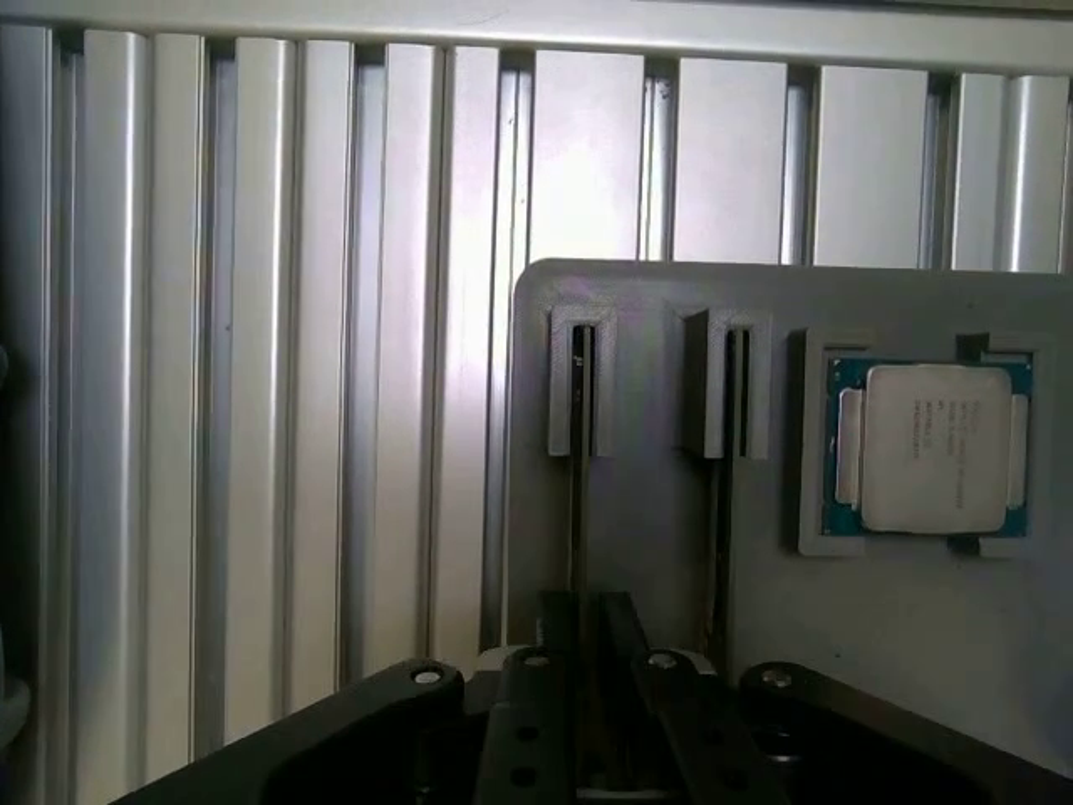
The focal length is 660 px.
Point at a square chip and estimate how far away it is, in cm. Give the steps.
Position in the image: (929, 436)
Edge pixels: (828, 445), (1022, 449)
Size in pixels = sqrt((1022 - 828)^2 + (449 - 445)^2) = 194 px
Actual size ≈ 5.0 cm
Depth = focal length * actual size / size in pixels = 660 * 5.0 / 194 = 17.0 cm
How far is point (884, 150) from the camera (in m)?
0.18
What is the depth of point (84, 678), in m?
0.18
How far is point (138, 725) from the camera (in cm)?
17.7
